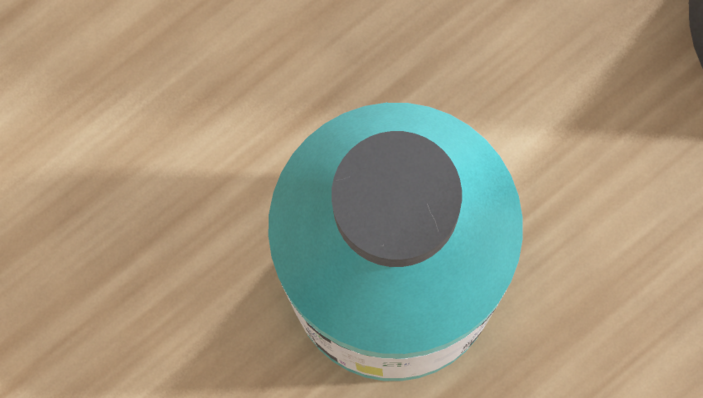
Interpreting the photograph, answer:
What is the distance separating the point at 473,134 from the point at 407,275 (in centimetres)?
4.9

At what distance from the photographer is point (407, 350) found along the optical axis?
0.413 meters

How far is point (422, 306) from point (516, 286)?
0.125 metres

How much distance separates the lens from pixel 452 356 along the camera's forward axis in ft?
1.565

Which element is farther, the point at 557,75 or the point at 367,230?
the point at 557,75

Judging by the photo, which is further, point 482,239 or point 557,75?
point 557,75

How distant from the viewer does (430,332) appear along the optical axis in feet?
1.342

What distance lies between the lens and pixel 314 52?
21.08 inches

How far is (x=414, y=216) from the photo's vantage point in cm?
37.3

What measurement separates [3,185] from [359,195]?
0.193 metres

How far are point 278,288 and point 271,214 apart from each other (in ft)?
0.347

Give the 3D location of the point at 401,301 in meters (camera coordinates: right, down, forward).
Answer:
(0.012, 0.025, 0.399)

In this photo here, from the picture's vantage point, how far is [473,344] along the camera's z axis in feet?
1.698

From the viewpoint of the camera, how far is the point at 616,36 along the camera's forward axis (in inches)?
21.04

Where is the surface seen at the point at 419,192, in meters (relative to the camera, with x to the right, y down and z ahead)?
(0.015, -0.001, 0.374)

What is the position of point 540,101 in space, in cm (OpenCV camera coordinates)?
(6.2, -3.2, 53.1)

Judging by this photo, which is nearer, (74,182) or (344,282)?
(344,282)

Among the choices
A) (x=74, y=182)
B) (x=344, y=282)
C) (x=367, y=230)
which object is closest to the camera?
(x=367, y=230)

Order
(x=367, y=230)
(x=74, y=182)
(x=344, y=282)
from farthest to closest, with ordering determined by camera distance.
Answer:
(x=74, y=182) → (x=344, y=282) → (x=367, y=230)

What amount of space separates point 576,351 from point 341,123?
0.458ft

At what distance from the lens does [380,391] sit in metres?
0.516

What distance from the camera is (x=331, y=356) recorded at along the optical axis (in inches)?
19.55

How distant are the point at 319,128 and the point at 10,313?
0.151 metres
